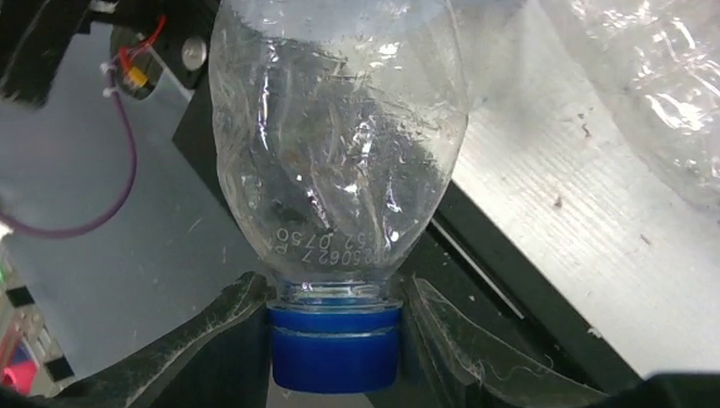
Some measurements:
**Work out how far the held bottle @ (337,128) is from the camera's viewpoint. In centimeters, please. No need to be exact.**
about 11 centimetres

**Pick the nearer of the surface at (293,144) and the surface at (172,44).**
the surface at (293,144)

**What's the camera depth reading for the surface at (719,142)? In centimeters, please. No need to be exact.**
about 24 centimetres

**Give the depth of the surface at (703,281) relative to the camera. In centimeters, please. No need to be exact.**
about 29 centimetres

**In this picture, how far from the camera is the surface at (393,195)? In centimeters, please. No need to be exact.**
about 12 centimetres

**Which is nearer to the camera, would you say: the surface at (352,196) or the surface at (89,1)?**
the surface at (352,196)

